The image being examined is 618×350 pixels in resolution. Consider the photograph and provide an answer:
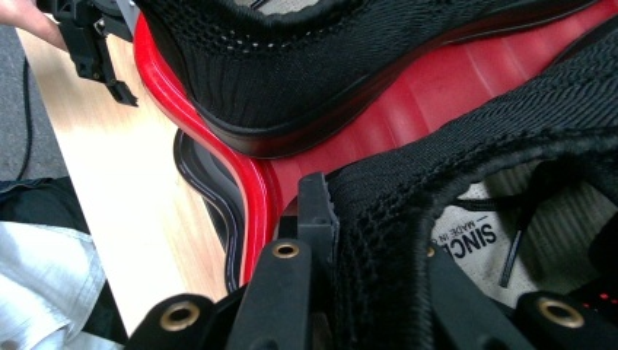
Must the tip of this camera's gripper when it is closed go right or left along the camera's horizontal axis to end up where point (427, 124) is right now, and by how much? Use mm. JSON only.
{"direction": "right", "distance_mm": 55}

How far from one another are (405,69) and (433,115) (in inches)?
1.13

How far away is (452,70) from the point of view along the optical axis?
16.6 cm

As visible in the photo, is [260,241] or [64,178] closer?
[260,241]

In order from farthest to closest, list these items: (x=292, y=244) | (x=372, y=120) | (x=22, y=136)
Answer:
(x=22, y=136) → (x=372, y=120) → (x=292, y=244)

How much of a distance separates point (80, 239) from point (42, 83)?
23.0 centimetres

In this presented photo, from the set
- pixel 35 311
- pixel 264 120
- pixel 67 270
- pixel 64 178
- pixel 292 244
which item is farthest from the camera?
pixel 64 178

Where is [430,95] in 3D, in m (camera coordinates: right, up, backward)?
(0.065, 0.042, -0.168)

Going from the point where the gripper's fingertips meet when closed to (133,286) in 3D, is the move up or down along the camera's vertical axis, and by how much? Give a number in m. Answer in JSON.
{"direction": "down", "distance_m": 0.143}

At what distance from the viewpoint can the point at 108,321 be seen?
465mm

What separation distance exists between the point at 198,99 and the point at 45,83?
1.530ft

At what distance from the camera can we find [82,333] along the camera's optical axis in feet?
1.454

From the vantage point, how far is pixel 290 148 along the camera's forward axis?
0.158 metres

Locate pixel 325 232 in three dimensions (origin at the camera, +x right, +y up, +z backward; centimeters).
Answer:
(0.4, -1.5, -8.2)

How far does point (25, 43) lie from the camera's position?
1.478 feet

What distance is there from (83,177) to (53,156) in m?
0.737

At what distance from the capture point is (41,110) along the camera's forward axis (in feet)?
3.282

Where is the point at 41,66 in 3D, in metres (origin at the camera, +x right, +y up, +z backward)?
(-0.382, 0.155, -0.450)

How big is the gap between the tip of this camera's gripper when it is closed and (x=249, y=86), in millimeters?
47

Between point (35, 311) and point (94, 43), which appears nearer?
point (94, 43)

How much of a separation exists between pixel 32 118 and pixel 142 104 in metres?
0.803

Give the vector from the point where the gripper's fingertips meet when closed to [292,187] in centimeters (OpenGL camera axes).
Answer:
(-1.8, 0.0, -6.7)

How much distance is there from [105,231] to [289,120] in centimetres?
40.9

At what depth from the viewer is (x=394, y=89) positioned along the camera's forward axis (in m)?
0.170

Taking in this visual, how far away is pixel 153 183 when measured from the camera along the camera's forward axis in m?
0.458

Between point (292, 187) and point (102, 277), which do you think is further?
point (102, 277)

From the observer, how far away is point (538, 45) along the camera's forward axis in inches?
6.38
